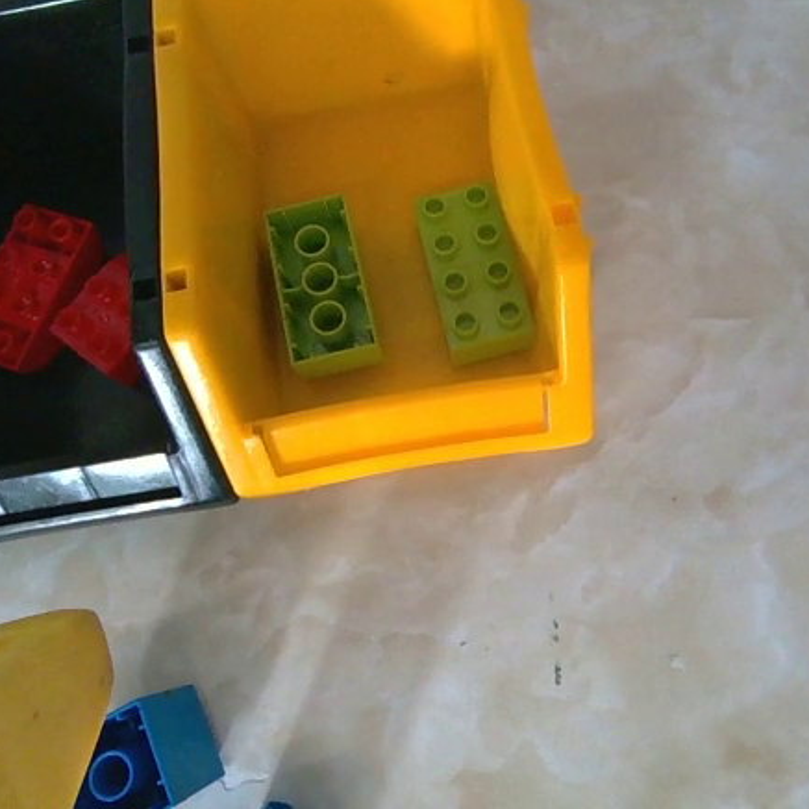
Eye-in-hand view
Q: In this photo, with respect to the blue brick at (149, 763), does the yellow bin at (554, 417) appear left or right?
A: Right.
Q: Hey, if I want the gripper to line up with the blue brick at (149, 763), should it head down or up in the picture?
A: Down.
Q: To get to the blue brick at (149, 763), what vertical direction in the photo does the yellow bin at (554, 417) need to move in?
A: Down.
